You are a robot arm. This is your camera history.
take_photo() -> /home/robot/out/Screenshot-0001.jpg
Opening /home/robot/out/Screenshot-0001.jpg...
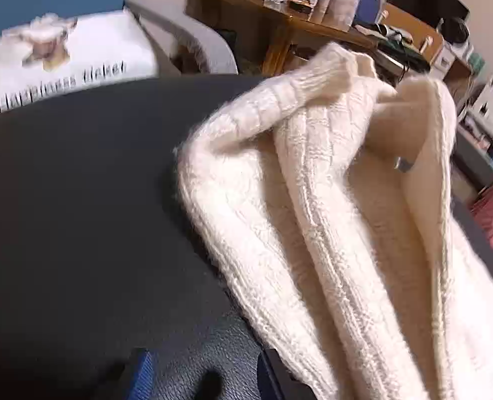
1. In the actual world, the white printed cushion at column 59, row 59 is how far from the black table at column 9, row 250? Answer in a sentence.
The vector from the white printed cushion at column 59, row 59 to the black table at column 9, row 250 has a length of 51.7 cm.
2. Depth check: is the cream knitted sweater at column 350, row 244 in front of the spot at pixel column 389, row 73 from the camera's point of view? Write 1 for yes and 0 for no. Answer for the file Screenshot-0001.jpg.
1
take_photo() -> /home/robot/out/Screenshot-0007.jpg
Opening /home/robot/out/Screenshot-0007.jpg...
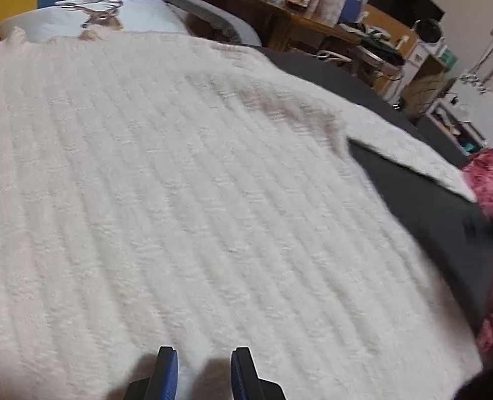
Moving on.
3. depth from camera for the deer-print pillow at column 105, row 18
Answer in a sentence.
From the viewpoint of this photo, the deer-print pillow at column 105, row 18 is 61.9 cm away.
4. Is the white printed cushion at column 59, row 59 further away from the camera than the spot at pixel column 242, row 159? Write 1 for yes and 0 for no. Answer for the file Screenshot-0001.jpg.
1
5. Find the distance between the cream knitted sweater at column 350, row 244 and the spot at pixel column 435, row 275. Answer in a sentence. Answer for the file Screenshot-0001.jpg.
The cream knitted sweater at column 350, row 244 and the spot at pixel column 435, row 275 are 4.9 cm apart.
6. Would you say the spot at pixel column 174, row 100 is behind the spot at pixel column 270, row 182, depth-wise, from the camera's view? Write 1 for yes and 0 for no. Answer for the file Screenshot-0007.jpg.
1
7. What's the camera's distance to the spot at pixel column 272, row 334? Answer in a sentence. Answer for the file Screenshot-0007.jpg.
From where the picture was taken, the spot at pixel column 272, row 334 is about 13.9 cm away.
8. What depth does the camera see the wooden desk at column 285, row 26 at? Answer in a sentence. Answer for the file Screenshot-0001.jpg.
The wooden desk at column 285, row 26 appears at a camera distance of 78.5 cm.
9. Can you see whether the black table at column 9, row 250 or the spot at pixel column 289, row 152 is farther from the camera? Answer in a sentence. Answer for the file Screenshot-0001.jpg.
Looking at the black table at column 9, row 250 and the spot at pixel column 289, row 152, the one further back is the spot at pixel column 289, row 152.
